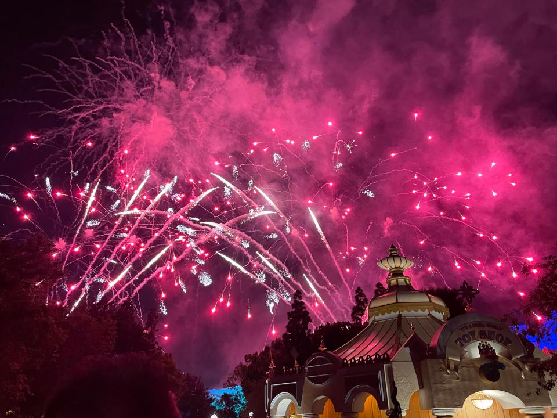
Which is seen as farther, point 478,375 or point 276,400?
point 276,400

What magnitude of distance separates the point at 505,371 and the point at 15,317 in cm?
2180

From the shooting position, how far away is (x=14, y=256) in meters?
19.9

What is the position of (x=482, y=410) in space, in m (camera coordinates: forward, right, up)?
(18.98, 9.35, -9.22)

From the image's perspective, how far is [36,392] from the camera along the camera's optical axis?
23.9 m

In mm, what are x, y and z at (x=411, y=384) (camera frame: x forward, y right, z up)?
(17359, 5557, -7357)

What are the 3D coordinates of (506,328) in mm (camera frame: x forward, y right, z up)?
(17938, 9889, -5164)

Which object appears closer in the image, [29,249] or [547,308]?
[547,308]

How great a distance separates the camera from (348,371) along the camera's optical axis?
740 inches

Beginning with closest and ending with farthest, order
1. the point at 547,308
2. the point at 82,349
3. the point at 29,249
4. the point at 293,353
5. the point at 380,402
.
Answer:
the point at 547,308
the point at 380,402
the point at 29,249
the point at 82,349
the point at 293,353

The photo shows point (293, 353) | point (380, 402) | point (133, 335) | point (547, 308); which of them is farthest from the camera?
point (293, 353)

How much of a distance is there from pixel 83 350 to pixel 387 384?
1958 cm

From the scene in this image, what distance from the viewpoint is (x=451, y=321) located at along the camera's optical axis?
59.2ft

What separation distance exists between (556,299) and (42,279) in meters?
23.5

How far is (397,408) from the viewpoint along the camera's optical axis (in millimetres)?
15125

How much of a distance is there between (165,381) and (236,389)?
7308cm

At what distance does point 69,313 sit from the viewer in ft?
89.9

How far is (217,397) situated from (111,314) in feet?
143

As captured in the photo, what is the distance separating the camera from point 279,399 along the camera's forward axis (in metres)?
22.2

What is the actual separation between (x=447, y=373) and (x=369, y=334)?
588cm

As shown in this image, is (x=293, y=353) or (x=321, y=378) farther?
(x=293, y=353)

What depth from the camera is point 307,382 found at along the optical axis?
807 inches

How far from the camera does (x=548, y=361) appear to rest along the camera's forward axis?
14523mm
